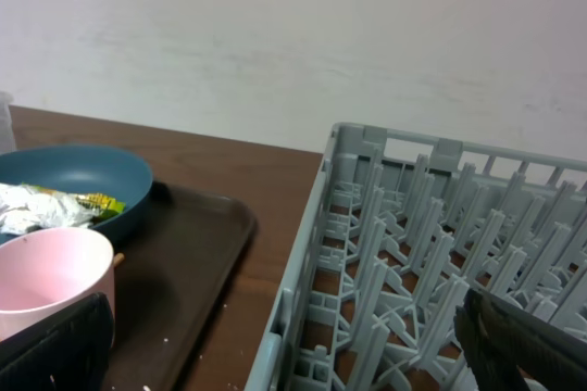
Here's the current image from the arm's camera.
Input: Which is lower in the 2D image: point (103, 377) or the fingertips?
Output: In the 2D image, point (103, 377) appears lower than the fingertips.
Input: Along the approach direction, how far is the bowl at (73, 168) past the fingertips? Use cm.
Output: Around 33.4 centimetres to go.
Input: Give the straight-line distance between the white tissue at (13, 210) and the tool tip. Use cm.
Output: Distance is 36.4 centimetres.
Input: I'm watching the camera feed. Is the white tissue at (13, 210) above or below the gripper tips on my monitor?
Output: In the frame, the white tissue at (13, 210) is above the gripper tips.
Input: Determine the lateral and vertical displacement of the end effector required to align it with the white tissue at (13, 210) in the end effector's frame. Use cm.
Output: Go 26.5 centimetres to the left and 8.7 centimetres down.
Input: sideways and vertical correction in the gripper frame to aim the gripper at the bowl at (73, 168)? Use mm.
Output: In gripper coordinates, pointing the fingers straight at the bowl at (73, 168) calls for a shift of 258 millimetres to the left and 81 millimetres down.
